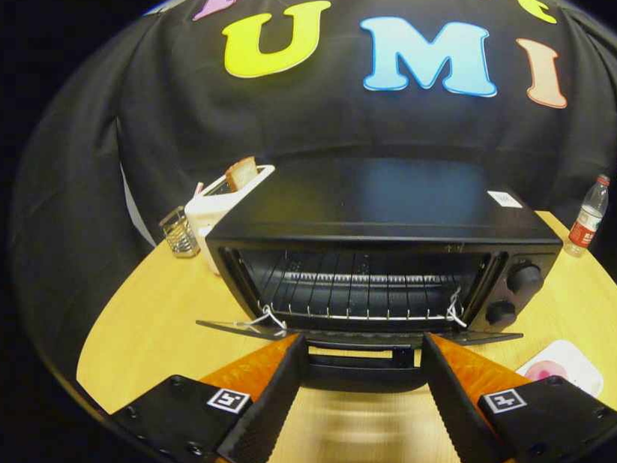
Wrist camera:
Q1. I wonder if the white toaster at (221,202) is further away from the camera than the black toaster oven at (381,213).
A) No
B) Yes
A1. B

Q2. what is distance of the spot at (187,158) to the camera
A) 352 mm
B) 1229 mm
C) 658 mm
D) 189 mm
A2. C

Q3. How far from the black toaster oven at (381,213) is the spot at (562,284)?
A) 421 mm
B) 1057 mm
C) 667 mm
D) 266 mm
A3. A

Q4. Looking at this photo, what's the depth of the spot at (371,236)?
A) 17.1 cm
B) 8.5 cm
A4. A

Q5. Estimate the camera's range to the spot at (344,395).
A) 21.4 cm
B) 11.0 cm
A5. A

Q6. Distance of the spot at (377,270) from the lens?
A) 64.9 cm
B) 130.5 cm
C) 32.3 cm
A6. C

